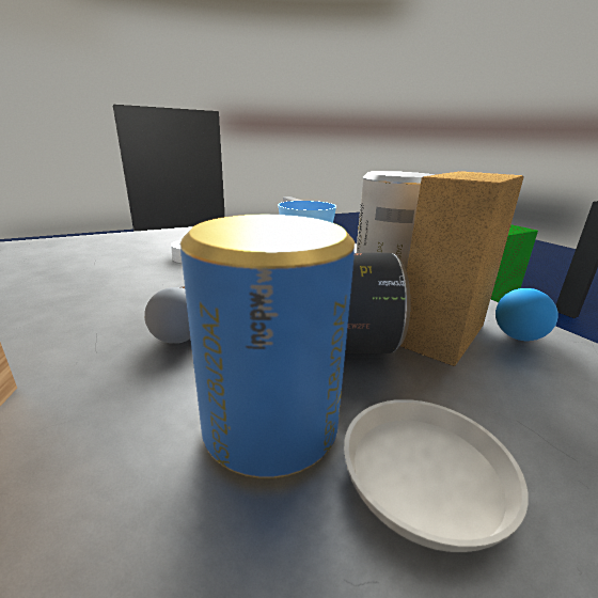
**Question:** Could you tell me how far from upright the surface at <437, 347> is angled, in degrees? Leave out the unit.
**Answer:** 0

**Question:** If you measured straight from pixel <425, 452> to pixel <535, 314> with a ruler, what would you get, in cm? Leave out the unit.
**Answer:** 15.9

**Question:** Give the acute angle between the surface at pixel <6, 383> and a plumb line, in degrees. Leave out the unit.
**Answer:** 0

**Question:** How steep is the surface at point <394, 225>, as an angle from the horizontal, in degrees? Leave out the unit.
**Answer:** 90

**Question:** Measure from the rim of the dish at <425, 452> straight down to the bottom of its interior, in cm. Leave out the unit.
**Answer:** 1.0

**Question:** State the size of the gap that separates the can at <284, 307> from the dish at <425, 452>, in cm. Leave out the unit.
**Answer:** 0.6

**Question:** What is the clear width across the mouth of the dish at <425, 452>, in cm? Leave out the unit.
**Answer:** 7.5

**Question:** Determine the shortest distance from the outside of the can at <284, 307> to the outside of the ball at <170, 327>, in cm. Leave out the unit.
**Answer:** 6.1

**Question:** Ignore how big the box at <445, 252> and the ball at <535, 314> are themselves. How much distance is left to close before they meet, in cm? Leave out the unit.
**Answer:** 0.6

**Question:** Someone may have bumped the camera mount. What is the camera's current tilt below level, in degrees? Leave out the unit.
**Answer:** 24

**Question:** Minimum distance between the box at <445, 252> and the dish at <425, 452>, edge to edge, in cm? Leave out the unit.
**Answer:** 6.5

